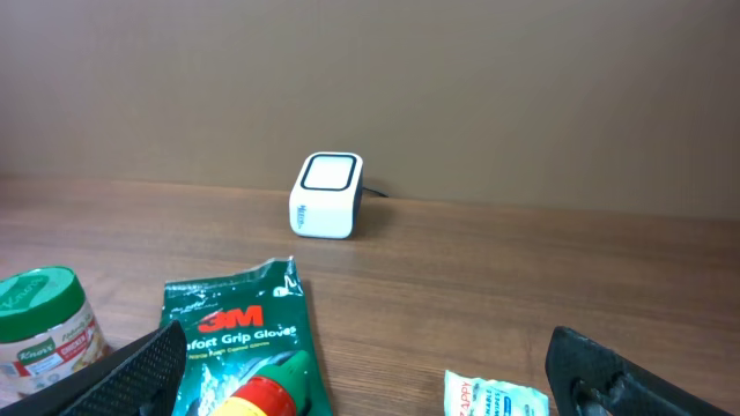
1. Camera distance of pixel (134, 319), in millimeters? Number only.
382
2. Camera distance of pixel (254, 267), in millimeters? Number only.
462
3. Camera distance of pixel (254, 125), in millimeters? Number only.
641
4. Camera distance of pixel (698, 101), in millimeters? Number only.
489
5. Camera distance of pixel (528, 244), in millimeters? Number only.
494
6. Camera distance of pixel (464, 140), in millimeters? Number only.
577
